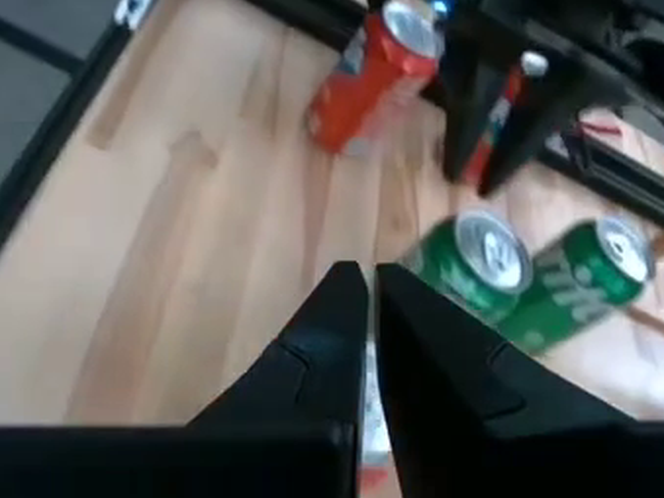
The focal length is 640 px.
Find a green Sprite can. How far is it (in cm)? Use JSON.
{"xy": [596, 263], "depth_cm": 42.2}
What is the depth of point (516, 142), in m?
0.311
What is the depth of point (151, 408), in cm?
34.1
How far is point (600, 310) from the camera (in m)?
0.434
